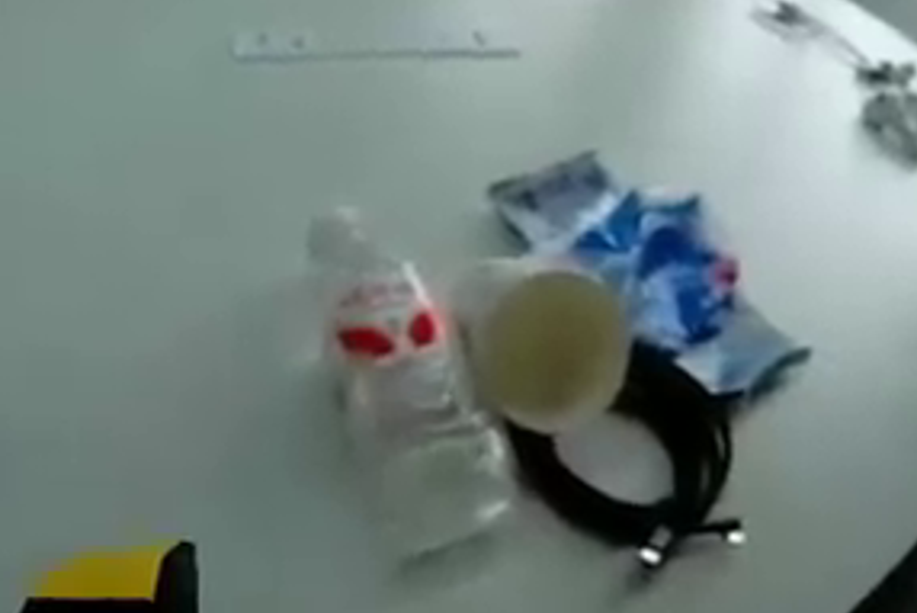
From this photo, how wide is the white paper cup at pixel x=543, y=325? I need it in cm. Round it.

Just about 7 cm.

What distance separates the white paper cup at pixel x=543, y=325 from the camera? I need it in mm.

Depth: 280 mm.

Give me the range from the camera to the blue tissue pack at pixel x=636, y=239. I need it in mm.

405 mm or so.

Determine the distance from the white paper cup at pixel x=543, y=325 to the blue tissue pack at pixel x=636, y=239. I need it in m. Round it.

About 0.14 m apart.

